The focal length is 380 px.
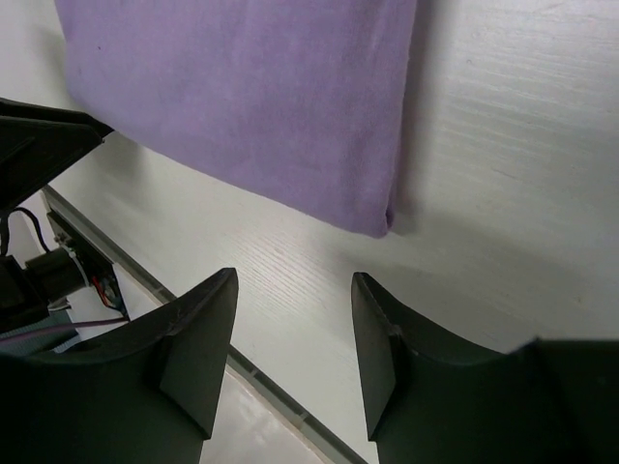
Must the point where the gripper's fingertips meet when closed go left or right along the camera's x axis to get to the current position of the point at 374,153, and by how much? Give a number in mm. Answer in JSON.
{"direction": "right", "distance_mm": 28}

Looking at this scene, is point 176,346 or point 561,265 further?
point 561,265

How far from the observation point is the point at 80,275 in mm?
487

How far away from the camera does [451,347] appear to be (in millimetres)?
74

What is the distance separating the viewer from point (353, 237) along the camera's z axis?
17.1 cm

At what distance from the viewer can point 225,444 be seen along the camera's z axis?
475mm

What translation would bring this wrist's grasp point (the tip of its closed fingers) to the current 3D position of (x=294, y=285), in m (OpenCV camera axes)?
(-0.003, 0.011, 0.069)

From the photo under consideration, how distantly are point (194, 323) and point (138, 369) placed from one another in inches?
1.16

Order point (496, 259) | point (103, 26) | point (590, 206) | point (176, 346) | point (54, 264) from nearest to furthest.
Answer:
point (176, 346)
point (590, 206)
point (496, 259)
point (103, 26)
point (54, 264)

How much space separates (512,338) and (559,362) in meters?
0.121

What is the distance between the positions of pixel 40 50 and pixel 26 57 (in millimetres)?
48

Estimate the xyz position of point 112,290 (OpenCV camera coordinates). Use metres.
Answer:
(-0.254, 0.068, 0.484)

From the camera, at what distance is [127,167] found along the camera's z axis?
0.308 metres

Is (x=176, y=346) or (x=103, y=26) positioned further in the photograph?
(x=103, y=26)

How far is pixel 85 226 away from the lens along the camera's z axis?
1.572 ft

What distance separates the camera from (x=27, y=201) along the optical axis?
647 millimetres

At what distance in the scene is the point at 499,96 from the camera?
108 mm

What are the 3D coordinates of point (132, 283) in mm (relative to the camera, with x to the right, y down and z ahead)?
(-200, 52, 424)

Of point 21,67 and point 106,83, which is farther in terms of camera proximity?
point 21,67

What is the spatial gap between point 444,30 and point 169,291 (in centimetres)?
33.7

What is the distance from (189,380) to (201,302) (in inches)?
0.90

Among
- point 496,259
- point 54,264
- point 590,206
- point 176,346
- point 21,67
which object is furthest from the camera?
point 54,264

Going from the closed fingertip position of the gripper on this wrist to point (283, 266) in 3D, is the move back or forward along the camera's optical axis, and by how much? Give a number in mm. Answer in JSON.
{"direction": "forward", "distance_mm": 69}

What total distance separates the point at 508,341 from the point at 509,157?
0.070 m

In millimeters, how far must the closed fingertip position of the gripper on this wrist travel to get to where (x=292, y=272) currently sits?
65

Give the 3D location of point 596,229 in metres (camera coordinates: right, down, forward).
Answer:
(0.081, -0.002, 0.106)

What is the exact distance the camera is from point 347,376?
224 millimetres
